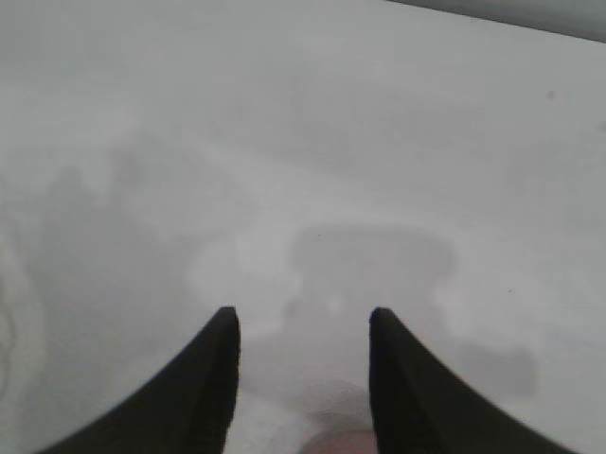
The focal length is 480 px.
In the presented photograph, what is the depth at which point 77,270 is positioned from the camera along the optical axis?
309mm

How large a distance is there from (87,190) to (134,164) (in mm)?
36

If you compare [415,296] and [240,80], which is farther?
[240,80]

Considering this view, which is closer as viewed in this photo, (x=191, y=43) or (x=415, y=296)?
(x=415, y=296)

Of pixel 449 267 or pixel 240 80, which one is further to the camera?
pixel 240 80

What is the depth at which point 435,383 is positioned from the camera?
0.282ft

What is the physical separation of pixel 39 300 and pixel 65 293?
18mm

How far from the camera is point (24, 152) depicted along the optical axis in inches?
13.16

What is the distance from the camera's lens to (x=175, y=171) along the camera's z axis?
31.4cm

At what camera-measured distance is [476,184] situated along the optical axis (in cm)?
28.4

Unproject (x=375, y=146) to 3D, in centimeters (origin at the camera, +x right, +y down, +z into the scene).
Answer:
(4.3, -4.3, 29.8)

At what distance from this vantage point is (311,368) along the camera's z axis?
0.275 m

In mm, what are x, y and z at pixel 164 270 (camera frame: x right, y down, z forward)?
(-88, 34, 301)

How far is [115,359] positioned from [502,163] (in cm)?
25.6

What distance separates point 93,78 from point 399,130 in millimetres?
213

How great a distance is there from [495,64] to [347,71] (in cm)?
9.1

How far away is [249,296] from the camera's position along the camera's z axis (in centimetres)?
28.9

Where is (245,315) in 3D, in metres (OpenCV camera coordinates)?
(-0.036, 0.059, 0.287)

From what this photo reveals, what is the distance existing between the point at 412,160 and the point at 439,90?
48 millimetres

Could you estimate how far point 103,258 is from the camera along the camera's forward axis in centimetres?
30.8

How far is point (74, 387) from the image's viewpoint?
0.292 metres
